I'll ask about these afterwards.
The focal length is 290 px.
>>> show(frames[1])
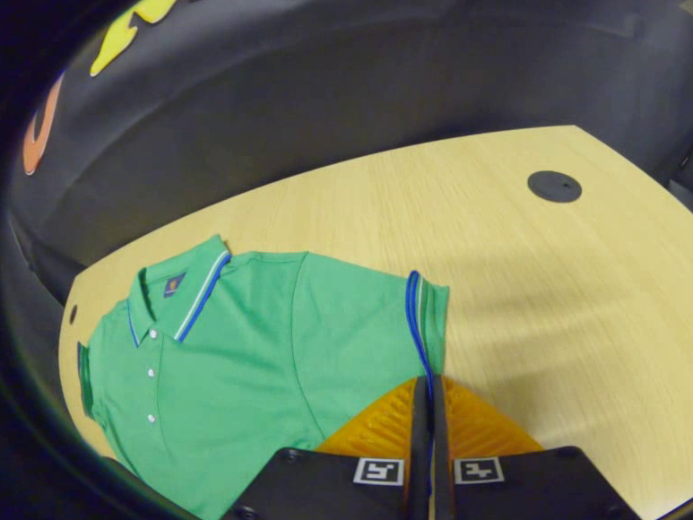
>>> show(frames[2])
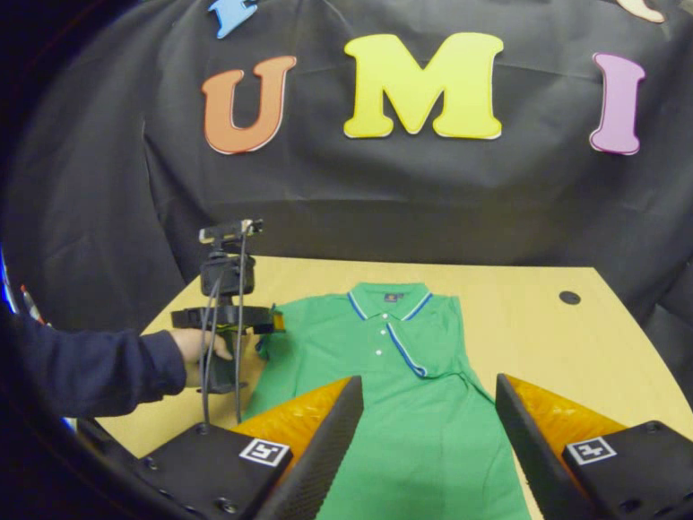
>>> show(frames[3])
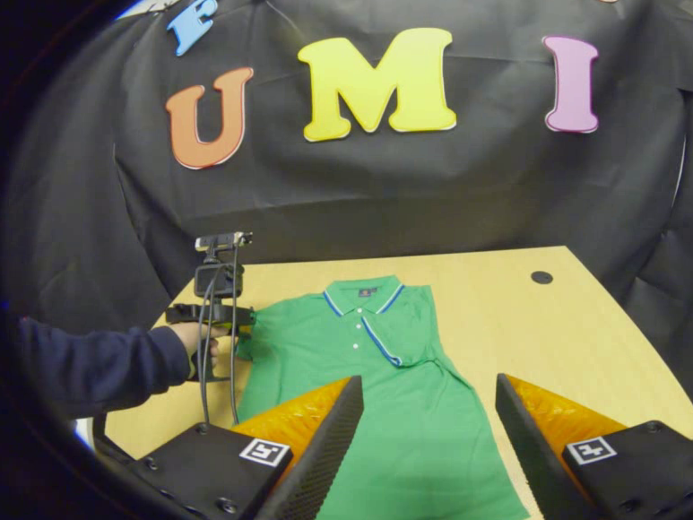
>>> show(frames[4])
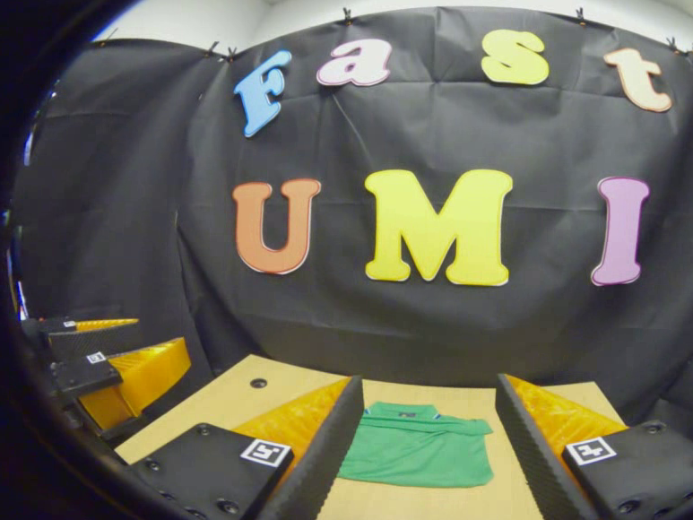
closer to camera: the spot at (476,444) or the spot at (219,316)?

the spot at (476,444)

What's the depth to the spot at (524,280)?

about 580 millimeters

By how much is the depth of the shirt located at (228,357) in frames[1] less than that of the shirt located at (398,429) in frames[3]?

137 millimeters

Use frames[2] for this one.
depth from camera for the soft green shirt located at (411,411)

about 348 millimeters

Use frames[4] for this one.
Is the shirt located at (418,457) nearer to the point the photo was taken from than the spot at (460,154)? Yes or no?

yes

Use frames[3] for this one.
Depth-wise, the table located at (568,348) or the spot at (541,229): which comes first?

the table located at (568,348)

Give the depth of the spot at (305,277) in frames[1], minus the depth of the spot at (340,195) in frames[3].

-466 millimeters

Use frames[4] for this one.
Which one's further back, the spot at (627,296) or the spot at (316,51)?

the spot at (316,51)

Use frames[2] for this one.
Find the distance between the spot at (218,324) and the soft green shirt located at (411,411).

about 287 millimeters

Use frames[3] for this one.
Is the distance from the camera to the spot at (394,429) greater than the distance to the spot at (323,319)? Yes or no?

no

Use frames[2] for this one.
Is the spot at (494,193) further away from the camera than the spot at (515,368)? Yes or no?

yes

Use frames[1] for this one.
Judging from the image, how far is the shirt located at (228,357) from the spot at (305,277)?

about 95 millimeters

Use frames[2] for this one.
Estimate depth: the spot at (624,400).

about 236 millimeters

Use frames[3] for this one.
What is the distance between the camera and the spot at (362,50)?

about 493 millimeters

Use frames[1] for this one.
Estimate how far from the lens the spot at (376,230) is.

about 242 millimeters

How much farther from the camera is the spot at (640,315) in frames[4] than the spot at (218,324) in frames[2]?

127 millimeters

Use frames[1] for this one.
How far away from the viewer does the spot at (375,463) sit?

about 65 millimeters

